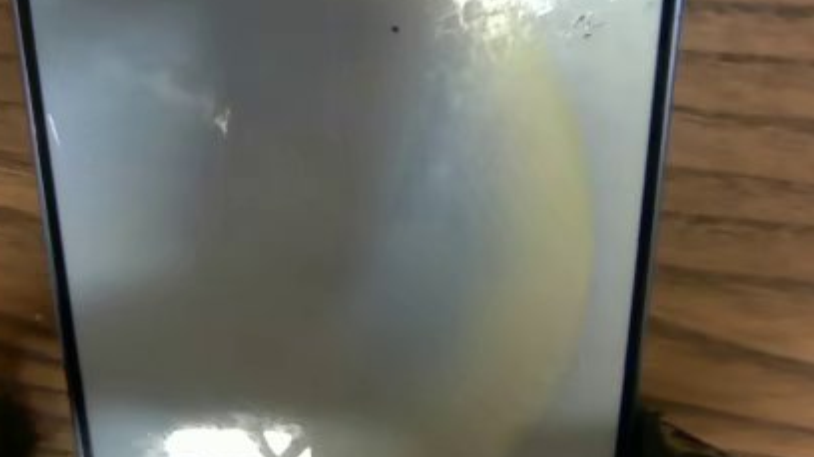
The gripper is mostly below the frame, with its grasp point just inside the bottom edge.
Query: For the TCP to reach the phone at (344,158), what translation is needed in the TCP frame?
Result: Right 0.3 centimeters, up 4.2 centimeters, forward 0.8 centimeters
